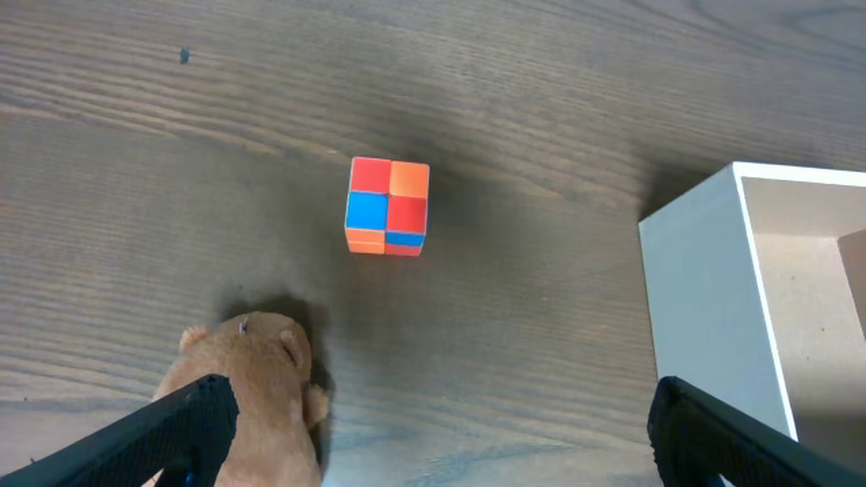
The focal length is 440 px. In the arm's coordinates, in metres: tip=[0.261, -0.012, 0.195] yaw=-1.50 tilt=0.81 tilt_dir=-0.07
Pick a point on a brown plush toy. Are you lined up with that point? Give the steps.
Brown plush toy: at (253, 351)
Where the gripper would land if lowered straight down: (388, 399)
Error right in the picture: about -0.071 m
Error up in the picture: about 0.021 m
Picture right, in the arm's axes = (cos(yaw), sin(yaw)) = (cos(-1.50), sin(-1.50)) = (0.071, -0.997)
Picture up, in the arm's axes = (-sin(yaw), cos(yaw)) = (0.997, 0.071)
Move = error right * picture right + error up * picture up = -0.071 * (0.071, -0.997) + 0.021 * (0.997, 0.071) = (0.016, 0.072) m
Target = tip + move = (0.261, -0.012) + (0.016, 0.072) = (0.277, 0.060) m
Distance to move = sqrt(0.016^2 + 0.072^2) = 0.074 m
Lined up (within 0.02 m)? 0.074 >= 0.02, so no
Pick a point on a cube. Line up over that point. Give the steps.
Cube: at (389, 183)
Where the gripper would land if lowered straight down: (388, 399)
Error right in the picture: about -0.008 m
Error up in the picture: about 0.128 m
Picture right, in the arm's axes = (cos(yaw), sin(yaw)) = (cos(-1.50), sin(-1.50)) = (0.071, -0.997)
Picture up, in the arm's axes = (-sin(yaw), cos(yaw)) = (0.997, 0.071)
Move = error right * picture right + error up * picture up = -0.008 * (0.071, -0.997) + 0.128 * (0.997, 0.071) = (0.127, 0.017) m
Target = tip + move = (0.261, -0.012) + (0.127, 0.017) = (0.388, 0.005) m
Distance to move = sqrt(0.127^2 + 0.017^2) = 0.128 m
Lined up before moving (within 0.02 m)? 0.128 >= 0.02, so no
